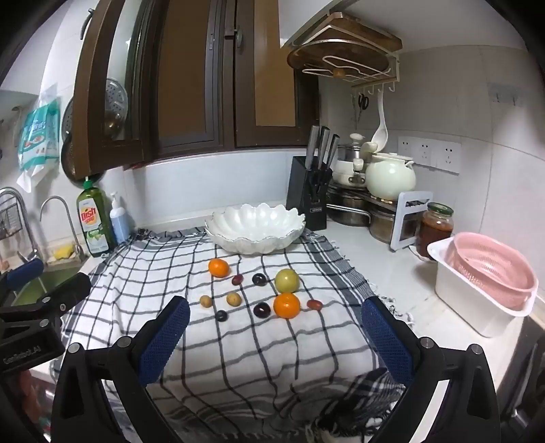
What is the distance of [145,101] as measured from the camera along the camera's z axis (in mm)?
509

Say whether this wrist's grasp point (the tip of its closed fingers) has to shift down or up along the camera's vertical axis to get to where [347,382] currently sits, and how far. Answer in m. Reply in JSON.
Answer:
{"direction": "down", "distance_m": 0.147}

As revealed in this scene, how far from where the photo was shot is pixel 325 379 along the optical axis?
0.22m

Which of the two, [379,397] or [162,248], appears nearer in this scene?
[379,397]

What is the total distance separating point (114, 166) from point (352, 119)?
86.0 centimetres

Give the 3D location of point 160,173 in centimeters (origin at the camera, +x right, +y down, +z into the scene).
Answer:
(-38.7, -20.5, 61.1)

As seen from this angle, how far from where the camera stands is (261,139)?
0.75 metres

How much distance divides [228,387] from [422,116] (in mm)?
833

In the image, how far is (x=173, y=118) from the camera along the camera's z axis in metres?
0.67

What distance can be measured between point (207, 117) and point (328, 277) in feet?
2.42

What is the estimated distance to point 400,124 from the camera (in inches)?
22.59

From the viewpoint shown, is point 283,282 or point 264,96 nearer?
point 283,282

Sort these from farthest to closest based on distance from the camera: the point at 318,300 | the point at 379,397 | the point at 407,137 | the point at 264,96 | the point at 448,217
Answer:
the point at 264,96
the point at 407,137
the point at 448,217
the point at 318,300
the point at 379,397

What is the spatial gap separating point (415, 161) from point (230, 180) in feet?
2.12

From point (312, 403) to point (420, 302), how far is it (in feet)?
0.96

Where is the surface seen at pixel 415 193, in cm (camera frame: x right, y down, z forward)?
(37.6, -11.2, 46.8)

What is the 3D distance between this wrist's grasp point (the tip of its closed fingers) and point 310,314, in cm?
24.2

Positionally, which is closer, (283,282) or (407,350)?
(407,350)

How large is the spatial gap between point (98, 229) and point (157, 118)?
1.577 ft

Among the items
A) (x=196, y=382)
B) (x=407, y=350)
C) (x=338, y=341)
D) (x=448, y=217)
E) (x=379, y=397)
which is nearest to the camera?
(x=407, y=350)

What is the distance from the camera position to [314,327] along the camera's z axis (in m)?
0.31

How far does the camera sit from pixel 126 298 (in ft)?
1.18

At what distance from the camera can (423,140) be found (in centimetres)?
50.6

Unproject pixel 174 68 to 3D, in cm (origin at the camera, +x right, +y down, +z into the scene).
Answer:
(-41.1, -67.7, 58.1)

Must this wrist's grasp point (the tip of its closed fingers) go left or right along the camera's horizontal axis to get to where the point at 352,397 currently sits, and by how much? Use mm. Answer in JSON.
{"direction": "right", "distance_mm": 91}

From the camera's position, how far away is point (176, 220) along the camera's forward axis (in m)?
0.68

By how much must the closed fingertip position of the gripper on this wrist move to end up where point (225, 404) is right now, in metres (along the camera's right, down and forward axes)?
(-0.064, 0.176, 0.064)
